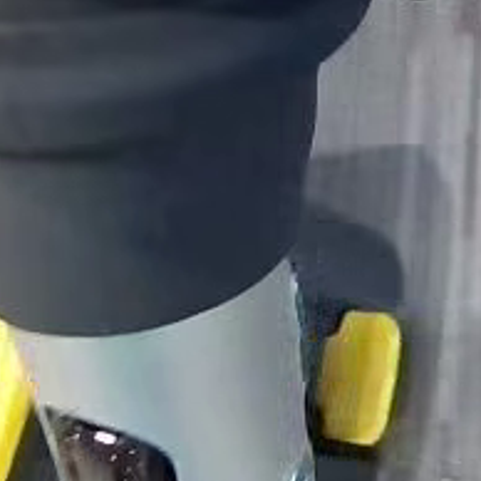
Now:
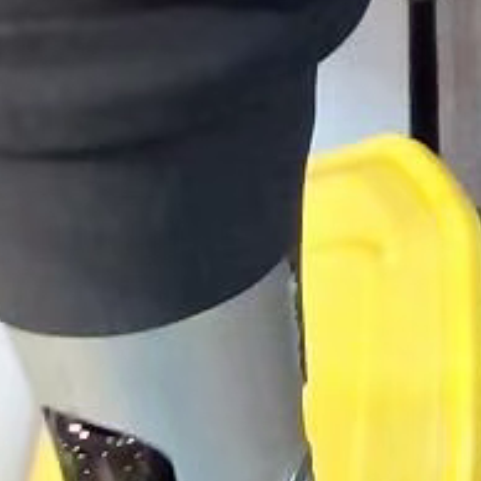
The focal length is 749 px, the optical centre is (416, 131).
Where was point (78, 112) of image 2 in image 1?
on the gripper
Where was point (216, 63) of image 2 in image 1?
on the gripper
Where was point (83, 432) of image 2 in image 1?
on the gripper
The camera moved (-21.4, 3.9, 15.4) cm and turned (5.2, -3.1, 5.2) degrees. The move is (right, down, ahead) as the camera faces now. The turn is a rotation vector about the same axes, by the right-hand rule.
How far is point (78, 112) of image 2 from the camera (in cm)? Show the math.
In image 1: it moves with the camera, so can't triangulate
Estimated depth ≈ 4.7 cm
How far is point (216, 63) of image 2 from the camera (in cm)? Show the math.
In image 1: it moves with the camera, so can't triangulate
Estimated depth ≈ 5.0 cm
